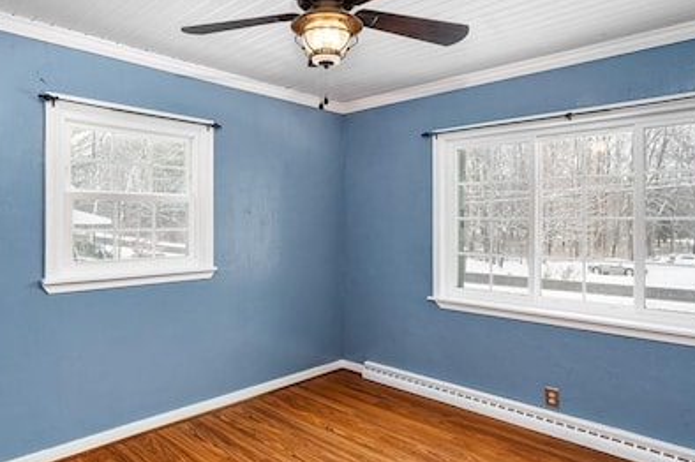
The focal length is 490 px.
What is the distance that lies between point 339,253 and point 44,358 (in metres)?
2.44

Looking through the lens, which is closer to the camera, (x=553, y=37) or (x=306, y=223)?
(x=553, y=37)

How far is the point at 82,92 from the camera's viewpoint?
2759mm

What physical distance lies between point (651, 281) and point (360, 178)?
2.26 m

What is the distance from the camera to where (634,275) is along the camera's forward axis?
2976mm

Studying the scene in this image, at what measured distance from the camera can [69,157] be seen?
2.72 meters

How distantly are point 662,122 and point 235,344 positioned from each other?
10.1ft

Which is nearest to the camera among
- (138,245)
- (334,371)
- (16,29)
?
(16,29)

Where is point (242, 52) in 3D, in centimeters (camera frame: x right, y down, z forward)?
(-67, -114, 305)

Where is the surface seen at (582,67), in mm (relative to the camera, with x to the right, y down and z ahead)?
(1447, -1012, 3082)

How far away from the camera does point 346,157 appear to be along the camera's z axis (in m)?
4.41

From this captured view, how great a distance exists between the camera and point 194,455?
2800 millimetres

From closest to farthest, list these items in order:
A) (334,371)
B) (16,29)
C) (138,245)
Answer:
(16,29)
(138,245)
(334,371)

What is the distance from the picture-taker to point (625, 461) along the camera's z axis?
2868 millimetres

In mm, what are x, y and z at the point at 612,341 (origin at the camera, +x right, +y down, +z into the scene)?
(1559, 647, 2990)

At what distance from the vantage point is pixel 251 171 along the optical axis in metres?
3.71

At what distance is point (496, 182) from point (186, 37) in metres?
2.30

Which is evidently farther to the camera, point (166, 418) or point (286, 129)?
point (286, 129)

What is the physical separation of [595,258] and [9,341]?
3416 mm

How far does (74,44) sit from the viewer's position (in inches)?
107

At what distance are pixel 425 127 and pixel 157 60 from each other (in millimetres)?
2003

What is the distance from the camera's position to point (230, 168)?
3567mm
